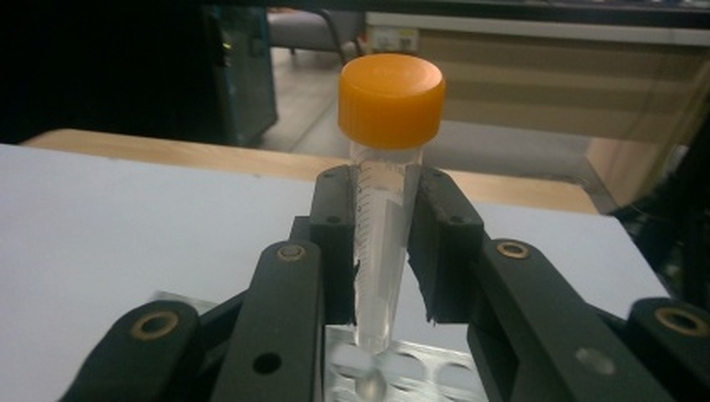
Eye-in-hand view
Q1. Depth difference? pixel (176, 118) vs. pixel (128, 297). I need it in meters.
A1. 1.15 meters

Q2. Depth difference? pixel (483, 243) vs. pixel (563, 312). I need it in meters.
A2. 0.02 meters

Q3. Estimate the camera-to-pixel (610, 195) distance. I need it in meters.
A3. 1.67 meters

